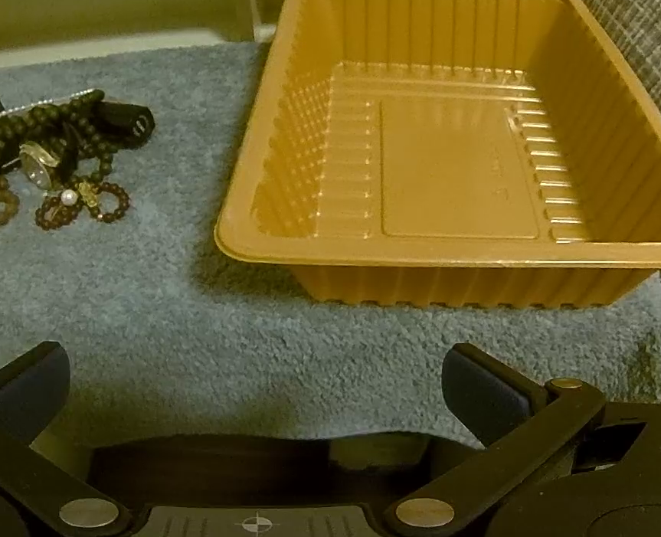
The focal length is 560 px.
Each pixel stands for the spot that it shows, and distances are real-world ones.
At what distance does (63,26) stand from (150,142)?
252 mm

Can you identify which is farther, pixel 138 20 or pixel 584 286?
pixel 138 20

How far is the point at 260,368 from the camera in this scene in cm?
25.0

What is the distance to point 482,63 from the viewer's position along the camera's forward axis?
0.383 m

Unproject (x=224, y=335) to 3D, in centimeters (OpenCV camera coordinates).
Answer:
(-4.7, 3.1, 25.4)

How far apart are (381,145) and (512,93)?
113mm

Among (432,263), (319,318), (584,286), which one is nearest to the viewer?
(432,263)

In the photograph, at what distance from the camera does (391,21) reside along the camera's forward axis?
1.216ft

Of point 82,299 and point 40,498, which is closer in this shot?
point 40,498

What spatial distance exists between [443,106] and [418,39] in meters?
0.058

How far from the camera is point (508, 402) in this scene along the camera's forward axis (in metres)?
0.100

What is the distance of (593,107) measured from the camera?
299 millimetres

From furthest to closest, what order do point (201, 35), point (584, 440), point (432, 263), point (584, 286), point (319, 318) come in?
point (201, 35), point (319, 318), point (584, 286), point (432, 263), point (584, 440)

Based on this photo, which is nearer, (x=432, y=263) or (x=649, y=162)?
(x=432, y=263)

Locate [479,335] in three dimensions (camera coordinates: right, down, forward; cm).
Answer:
(6.6, 3.1, 25.0)

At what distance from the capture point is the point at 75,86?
39.1 centimetres

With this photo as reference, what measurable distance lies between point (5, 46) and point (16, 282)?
1.097 ft

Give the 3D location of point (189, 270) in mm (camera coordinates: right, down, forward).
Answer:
(-68, 1, 274)

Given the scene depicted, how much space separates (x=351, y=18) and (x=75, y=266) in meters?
0.247

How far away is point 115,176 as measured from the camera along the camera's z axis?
322 millimetres

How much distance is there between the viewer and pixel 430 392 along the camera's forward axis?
0.793ft

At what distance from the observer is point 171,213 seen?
30.0cm

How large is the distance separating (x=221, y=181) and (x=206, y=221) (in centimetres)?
3.2
